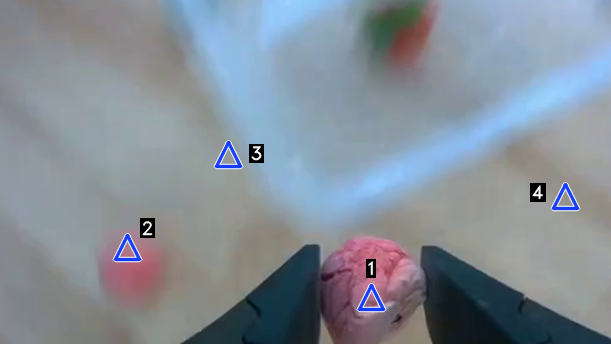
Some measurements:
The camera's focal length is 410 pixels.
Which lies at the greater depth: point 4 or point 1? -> point 4
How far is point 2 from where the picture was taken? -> 21.8 cm
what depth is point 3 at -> 22.3 cm
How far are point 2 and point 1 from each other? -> 16.7 cm
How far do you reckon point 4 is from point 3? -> 17.1 cm
